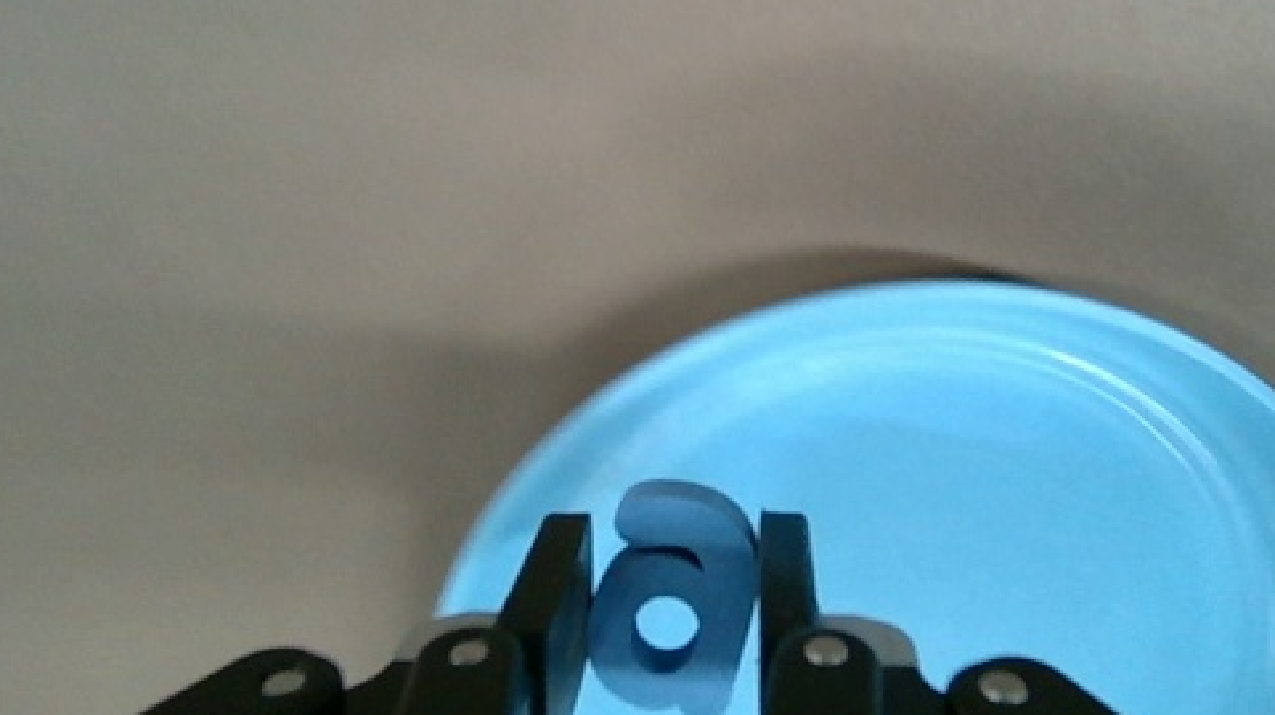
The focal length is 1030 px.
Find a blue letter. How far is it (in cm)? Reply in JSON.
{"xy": [669, 591], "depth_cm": 15.2}
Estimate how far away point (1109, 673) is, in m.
0.228
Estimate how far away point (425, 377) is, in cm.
21.0
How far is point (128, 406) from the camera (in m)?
0.210
